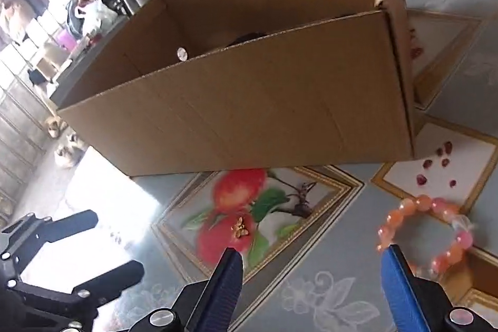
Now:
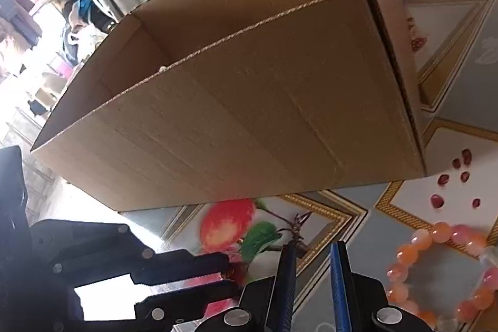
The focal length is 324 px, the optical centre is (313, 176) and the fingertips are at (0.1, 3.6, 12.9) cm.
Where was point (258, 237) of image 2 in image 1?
[268, 200]
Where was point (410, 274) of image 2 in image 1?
[396, 233]
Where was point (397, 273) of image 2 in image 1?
[385, 232]
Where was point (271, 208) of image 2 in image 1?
[281, 177]
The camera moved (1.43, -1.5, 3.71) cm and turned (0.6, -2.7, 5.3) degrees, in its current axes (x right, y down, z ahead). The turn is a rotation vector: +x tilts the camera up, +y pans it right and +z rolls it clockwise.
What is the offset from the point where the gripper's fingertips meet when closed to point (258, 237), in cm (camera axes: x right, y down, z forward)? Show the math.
Match in image 1: (268, 200)
Lens distortion: small
Without the rotation = (268, 200) rotated by (-0.6, 2.7, -5.3) degrees = (286, 207)
Disparity in y = 207 - 237 = -30 px
Pixels from centre = 207 - 176 = 31 px
Depth = (focal length · move down - pixels from centre · move ahead) / disparity = (324 · (-1.5) - 31 · 3.71) / (-30) = (-486 - 115.01) / (-30) = -601.01 / (-30) = 20.0 cm
Right of the camera = (x - centre x) · depth / focal length = (258 - 313) · 20.0 / 324 = -3.4 cm
Down from the camera = (y - centre y) · depth / focal length = (237 - 176) · 20.0 / 324 = 3.8 cm
Offset = (right, down, depth) - fingertips = (-3.4, 3.8, 20.0) - (0.1, 3.6, 12.9) = (-3.5, 0.2, 7.1) cm
Between the fingers? no
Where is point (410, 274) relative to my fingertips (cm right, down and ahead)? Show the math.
Match in image 1: (396, 233)
Lens distortion: too large to triangulate
Depth ≈ 14.0 cm
Right of the camera ≈ 4.5 cm
Down from the camera ≈ 4.5 cm
Offset = (right, down, depth) - fingertips = (4.5, 4.5, 14.0) - (0.1, 3.6, 12.9) = (4.4, 0.9, 1.1) cm
Between the fingers? maybe
